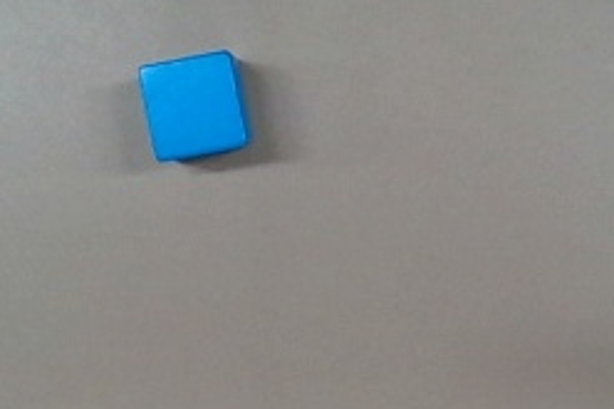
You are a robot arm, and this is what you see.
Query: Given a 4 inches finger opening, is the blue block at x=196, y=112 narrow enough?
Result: yes
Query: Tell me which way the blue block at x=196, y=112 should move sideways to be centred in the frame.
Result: right
